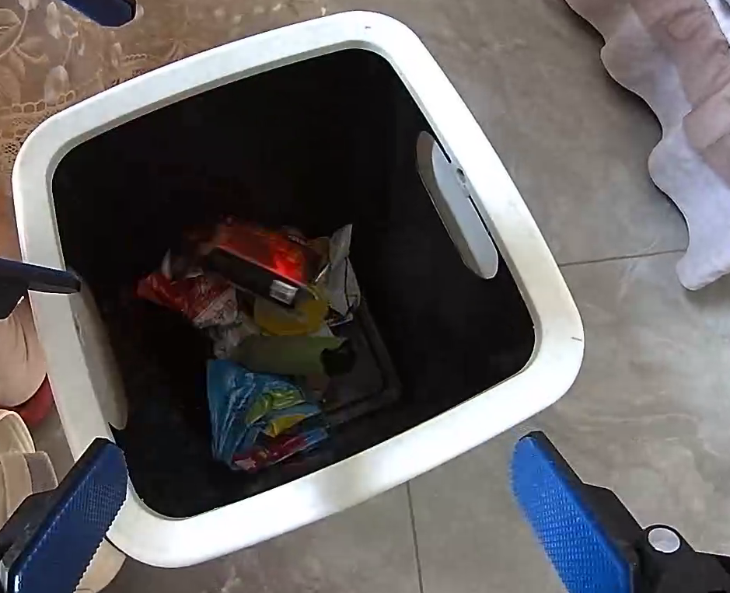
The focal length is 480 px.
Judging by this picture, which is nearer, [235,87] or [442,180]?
[235,87]

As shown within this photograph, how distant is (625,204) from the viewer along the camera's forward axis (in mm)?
561

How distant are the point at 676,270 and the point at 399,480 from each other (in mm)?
515

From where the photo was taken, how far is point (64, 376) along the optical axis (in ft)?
0.51

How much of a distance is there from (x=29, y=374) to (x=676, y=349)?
73.4cm

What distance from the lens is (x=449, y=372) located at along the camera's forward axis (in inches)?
12.32

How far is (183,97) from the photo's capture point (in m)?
0.20

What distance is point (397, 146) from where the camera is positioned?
0.854 ft

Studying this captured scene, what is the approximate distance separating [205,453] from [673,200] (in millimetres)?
628

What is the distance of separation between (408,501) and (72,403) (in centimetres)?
35.9

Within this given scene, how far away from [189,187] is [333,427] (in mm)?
257

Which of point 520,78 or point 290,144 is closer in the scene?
point 290,144

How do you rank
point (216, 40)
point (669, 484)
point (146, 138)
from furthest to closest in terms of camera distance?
point (669, 484) → point (216, 40) → point (146, 138)

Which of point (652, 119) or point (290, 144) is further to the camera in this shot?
point (652, 119)

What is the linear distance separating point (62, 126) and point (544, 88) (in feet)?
2.00

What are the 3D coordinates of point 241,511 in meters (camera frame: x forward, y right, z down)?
(0.153, -0.042, 0.076)

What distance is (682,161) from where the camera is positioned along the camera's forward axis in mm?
489

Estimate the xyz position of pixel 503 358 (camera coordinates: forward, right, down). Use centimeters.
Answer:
(22.4, 6.7, 2.9)

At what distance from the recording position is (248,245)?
0.33 meters

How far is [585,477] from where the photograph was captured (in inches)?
18.30

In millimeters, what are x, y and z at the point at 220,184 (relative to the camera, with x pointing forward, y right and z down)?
(285, -89, -71)

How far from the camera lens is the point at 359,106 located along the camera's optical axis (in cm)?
25.6

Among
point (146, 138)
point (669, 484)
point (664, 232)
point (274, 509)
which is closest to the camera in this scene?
point (274, 509)
